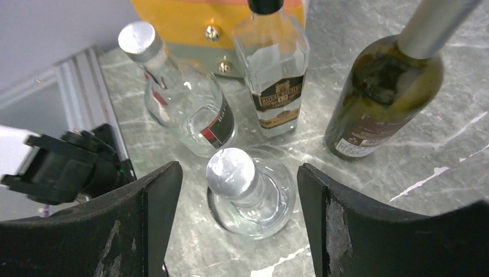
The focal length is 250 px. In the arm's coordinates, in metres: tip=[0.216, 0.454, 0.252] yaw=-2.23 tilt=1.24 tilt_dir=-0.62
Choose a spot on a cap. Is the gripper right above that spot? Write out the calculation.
Cap: pixel (139, 40)
Spot straight below the gripper: (241, 172)
Offset right in the picture ≈ -0.088 m
Offset up in the picture ≈ 0.114 m
Picture right, in the arm's axes = (cos(yaw), sin(yaw)) = (cos(-2.23), sin(-2.23)) = (-0.612, -0.790)
Picture up, in the arm's axes = (-sin(yaw), cos(yaw)) = (0.790, -0.612)
Move = offset right * picture right + offset up * picture up = -0.088 * (-0.612, -0.790) + 0.114 * (0.790, -0.612) = (0.144, 0.000) m
New position = tip + move = (0.216, 0.454) + (0.144, 0.000) = (0.360, 0.454) m
Length of the move = sqrt(0.144^2 + 0.000^2) = 0.144 m
Lined up (within 0.02 m)? 0.144 >= 0.02, so no
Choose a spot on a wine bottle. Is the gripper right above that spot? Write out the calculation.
Wine bottle: pixel (394, 80)
Spot straight below the gripper: (241, 172)
Offset right in the picture ≈ 0.118 m
Offset up in the picture ≈ 0.079 m
Picture right, in the arm's axes = (cos(yaw), sin(yaw)) = (cos(-2.23), sin(-2.23)) = (-0.612, -0.790)
Picture up, in the arm's axes = (-sin(yaw), cos(yaw)) = (0.790, -0.612)
Move = offset right * picture right + offset up * picture up = 0.118 * (-0.612, -0.790) + 0.079 * (0.790, -0.612) = (-0.010, -0.142) m
New position = tip + move = (0.216, 0.454) + (-0.010, -0.142) = (0.206, 0.312) m
Length of the move = sqrt((-0.010)^2 + (-0.142)^2) = 0.142 m
Lined up (within 0.02 m)? 0.142 >= 0.02, so no
